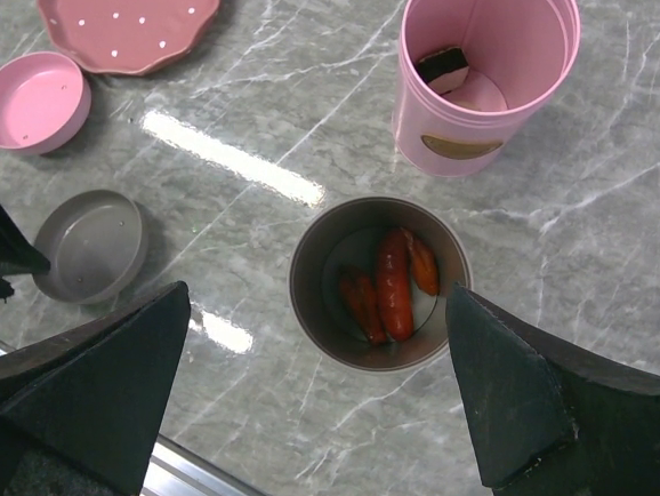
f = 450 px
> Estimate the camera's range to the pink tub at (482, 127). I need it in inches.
The pink tub at (482, 127) sits 10.8 inches from the camera.
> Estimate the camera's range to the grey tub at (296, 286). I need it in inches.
The grey tub at (296, 286) sits 10.6 inches from the camera.
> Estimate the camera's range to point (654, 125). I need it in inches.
Point (654, 125) sits 15.5 inches from the camera.
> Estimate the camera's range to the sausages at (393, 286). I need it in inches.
The sausages at (393, 286) sits 14.8 inches from the camera.
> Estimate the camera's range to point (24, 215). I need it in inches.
Point (24, 215) sits 17.9 inches from the camera.
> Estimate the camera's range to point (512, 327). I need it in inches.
Point (512, 327) sits 4.0 inches from the camera.
